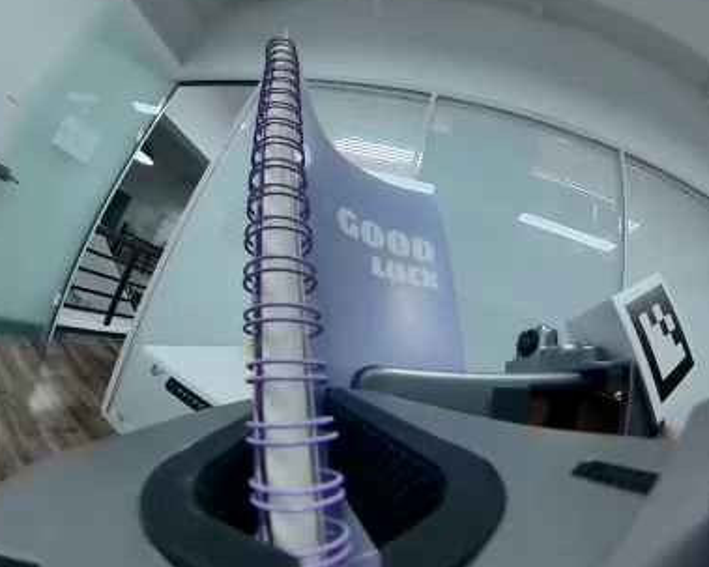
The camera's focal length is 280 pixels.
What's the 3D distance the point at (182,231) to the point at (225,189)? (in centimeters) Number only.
33
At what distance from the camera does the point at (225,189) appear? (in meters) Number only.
1.35
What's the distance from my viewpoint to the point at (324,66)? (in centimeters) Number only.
144
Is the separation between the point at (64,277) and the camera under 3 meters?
Yes.
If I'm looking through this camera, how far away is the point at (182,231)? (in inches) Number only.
52
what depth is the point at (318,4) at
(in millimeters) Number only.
1596
